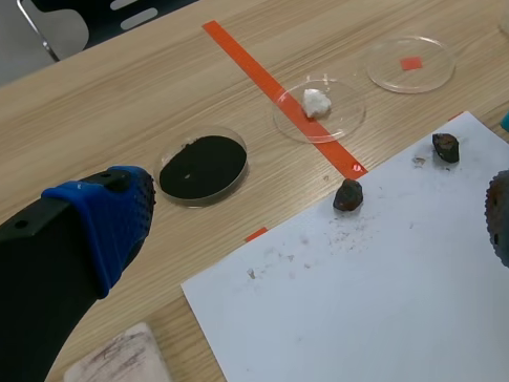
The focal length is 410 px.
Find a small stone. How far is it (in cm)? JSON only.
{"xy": [446, 146], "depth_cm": 34.5}
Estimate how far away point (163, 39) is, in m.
0.539
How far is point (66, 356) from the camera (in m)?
0.298
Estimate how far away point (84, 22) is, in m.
1.099
